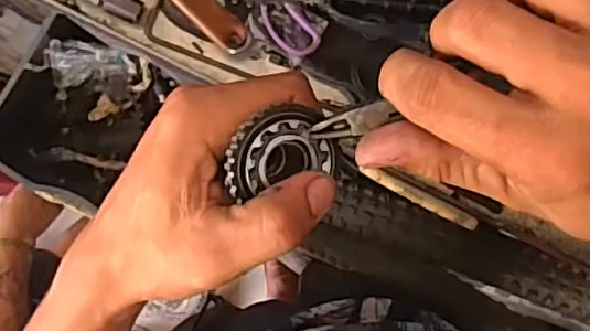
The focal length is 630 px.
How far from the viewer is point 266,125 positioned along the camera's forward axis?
0.252 meters

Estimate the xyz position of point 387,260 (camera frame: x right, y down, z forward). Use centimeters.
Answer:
(11.7, 11.6, 77.9)

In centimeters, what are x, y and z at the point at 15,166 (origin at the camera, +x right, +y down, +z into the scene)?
(-34.0, -0.2, 82.0)

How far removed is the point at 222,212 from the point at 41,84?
26.32 inches

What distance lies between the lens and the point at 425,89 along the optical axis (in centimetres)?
20.2

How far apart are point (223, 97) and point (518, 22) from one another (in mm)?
125

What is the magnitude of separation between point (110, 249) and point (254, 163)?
0.076 metres

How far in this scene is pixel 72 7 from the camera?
0.549m

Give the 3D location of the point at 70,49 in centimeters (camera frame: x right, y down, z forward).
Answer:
(-28.8, -15.3, 84.4)

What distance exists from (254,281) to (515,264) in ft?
2.396

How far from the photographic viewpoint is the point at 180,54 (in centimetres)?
55.3

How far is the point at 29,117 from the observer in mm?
829

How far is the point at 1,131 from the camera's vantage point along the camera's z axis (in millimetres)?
804

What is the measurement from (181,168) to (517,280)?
0.588 m

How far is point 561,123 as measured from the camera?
0.592ft

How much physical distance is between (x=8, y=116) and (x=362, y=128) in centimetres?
67.6

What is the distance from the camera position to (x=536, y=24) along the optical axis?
0.186 meters

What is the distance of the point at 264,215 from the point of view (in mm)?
240
